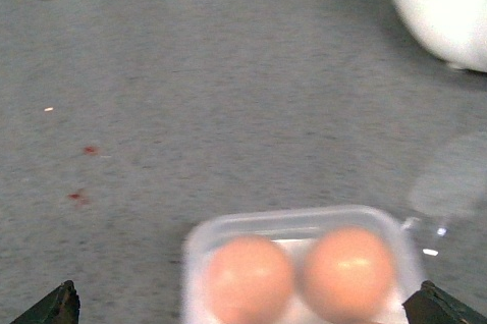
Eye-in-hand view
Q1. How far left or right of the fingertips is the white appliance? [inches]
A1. right by 6.9 inches

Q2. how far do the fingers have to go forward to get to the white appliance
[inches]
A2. 9.4 inches

